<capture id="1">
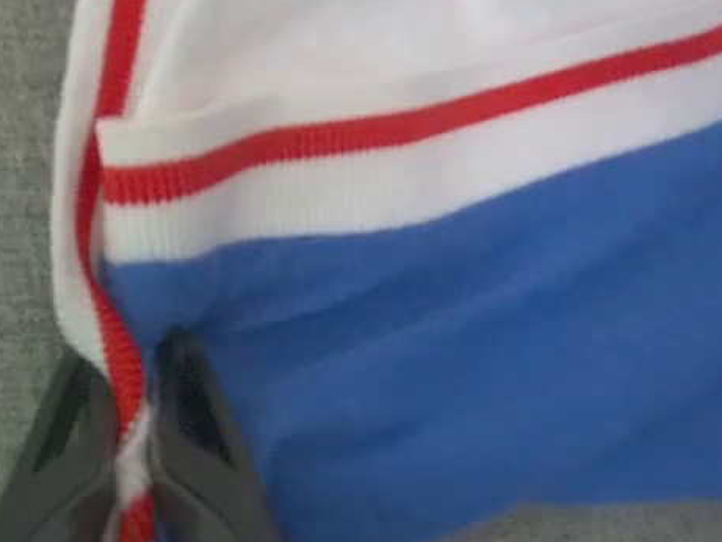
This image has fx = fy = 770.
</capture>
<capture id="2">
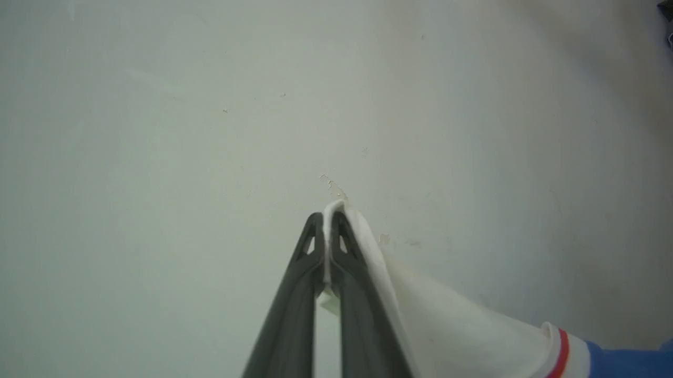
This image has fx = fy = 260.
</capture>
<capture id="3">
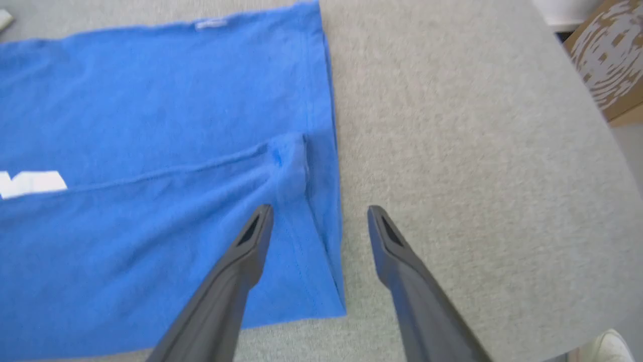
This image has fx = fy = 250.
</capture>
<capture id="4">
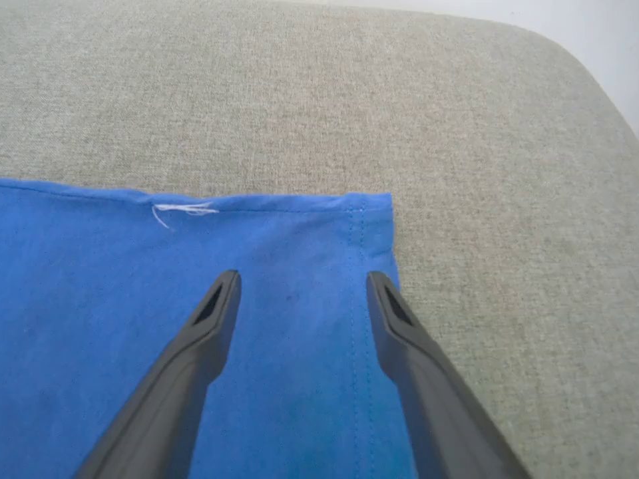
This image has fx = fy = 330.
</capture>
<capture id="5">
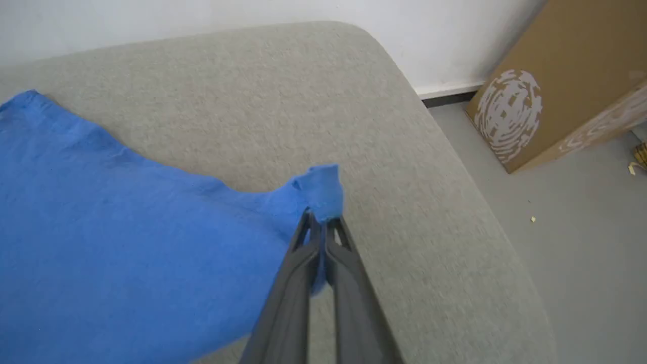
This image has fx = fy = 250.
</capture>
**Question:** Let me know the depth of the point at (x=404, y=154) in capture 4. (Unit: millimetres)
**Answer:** 176 millimetres

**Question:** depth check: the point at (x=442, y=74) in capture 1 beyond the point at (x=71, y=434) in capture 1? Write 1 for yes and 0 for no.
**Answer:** 1

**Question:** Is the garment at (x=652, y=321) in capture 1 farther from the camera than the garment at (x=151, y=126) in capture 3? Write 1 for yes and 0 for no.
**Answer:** 0

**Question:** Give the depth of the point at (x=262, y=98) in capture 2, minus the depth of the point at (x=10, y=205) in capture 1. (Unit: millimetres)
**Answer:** 277 millimetres

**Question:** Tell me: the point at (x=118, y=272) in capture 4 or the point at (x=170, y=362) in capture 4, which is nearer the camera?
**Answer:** the point at (x=170, y=362) in capture 4

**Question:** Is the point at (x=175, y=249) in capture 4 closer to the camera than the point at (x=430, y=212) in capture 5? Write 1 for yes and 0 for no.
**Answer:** 1

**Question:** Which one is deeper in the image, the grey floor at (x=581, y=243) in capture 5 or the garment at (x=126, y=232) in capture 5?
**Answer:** the grey floor

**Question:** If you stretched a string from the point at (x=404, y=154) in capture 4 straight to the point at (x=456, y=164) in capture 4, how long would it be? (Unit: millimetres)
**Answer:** 29 millimetres

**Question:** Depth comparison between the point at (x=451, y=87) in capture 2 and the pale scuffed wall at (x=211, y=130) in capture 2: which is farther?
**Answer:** the point at (x=451, y=87) in capture 2

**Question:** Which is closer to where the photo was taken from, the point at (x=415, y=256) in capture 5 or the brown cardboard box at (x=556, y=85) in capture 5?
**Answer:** the point at (x=415, y=256) in capture 5

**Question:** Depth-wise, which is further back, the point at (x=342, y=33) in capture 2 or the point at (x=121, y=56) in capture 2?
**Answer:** the point at (x=342, y=33) in capture 2

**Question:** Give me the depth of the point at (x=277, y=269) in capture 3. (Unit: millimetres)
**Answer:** 146 millimetres

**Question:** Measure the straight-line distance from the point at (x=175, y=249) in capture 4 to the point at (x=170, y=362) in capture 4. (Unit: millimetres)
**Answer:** 67 millimetres

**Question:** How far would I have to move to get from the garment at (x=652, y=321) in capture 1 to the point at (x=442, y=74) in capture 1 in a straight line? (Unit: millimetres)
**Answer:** 53 millimetres

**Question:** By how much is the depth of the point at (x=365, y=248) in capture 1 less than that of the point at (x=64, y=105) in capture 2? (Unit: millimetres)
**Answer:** 204 millimetres

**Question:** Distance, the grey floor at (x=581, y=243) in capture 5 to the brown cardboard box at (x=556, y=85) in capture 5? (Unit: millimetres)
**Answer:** 397 millimetres

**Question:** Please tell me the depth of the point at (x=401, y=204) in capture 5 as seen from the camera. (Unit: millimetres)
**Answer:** 217 millimetres

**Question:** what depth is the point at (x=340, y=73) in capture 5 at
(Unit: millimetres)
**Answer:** 291 millimetres

